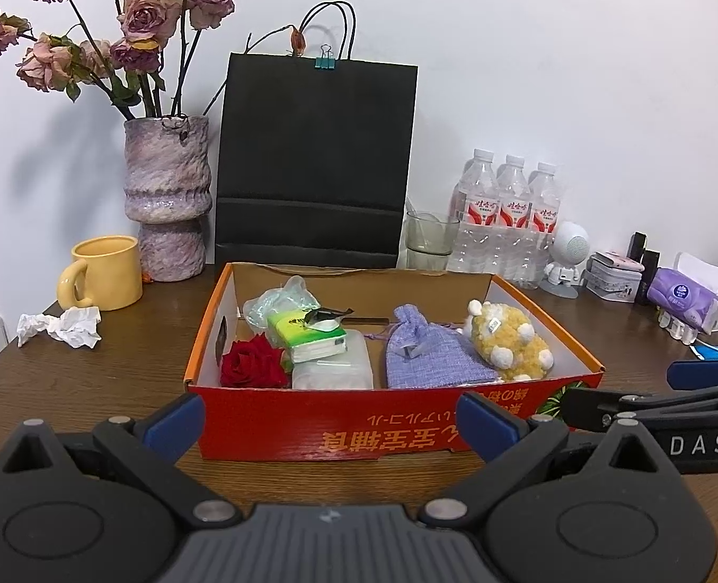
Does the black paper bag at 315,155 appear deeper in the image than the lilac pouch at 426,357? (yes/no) yes
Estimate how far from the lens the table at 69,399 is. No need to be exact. approx. 28 centimetres
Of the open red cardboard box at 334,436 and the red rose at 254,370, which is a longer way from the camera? the red rose
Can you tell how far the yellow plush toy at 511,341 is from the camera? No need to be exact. approx. 32 centimetres
